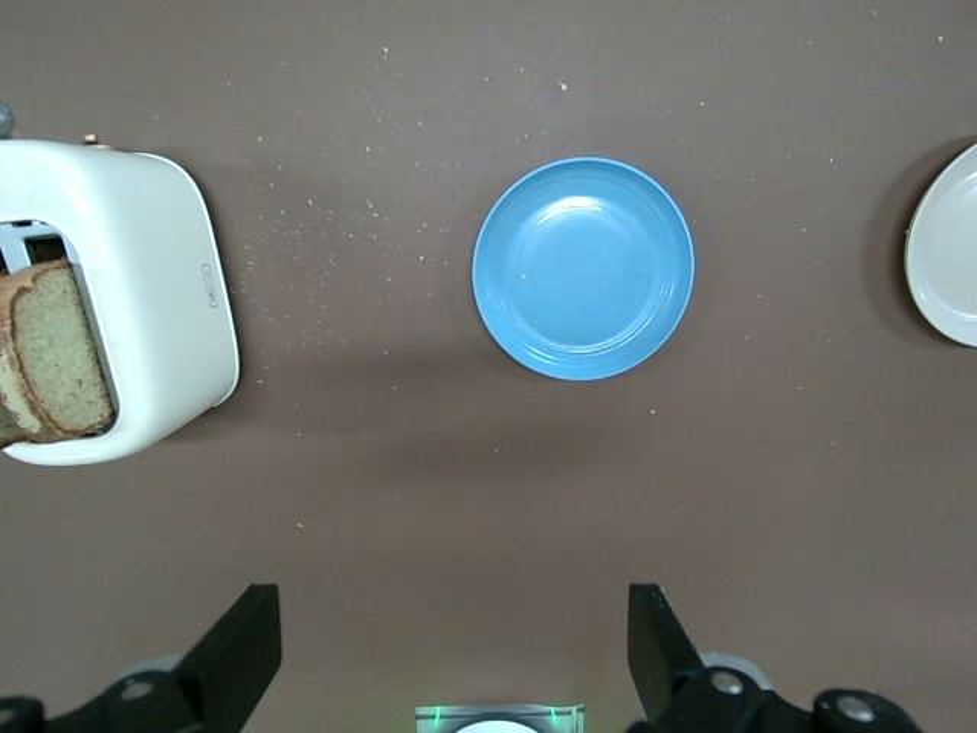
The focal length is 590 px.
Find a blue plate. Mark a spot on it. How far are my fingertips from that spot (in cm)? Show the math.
Where the fingertips would meet: at (456, 596), depth ≈ 16.4 cm
Blue plate: at (585, 260), depth ≈ 54.2 cm
Ahead = object depth − fingertip depth = 54.2 − 16.4 = 37.8 cm
Right of the fingertips ≈ 9.4 cm
Down from the fingertips ≈ -16.5 cm
Straight-line distance = √(ahead² + right² + down²) = √(37.8² + 9.4² + (-16.5)²) = 42.3 cm
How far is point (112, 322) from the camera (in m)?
0.395
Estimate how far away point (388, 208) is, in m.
0.535
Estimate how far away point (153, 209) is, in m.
0.438
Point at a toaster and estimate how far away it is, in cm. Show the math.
Position in the image: (116, 213)
Opposite edges: (116, 150), (123, 456)
Apparent span = √((123 − 116)² + (456 − 150)²) = 306 px
True span ≈ 22.4 cm
Depth = focal length × true span / apparent span = 590 × 22.4 / 306 = 43.2 cm
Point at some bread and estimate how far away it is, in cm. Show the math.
Position in the image: (52, 382)
Opposite edges: (18, 271), (66, 437)
Apparent span = √((66 − 18)² + (437 − 271)²) = 173 px
True span ≈ 10.4 cm
Depth = focal length × true span / apparent span = 590 × 10.4 / 173 = 35.5 cm
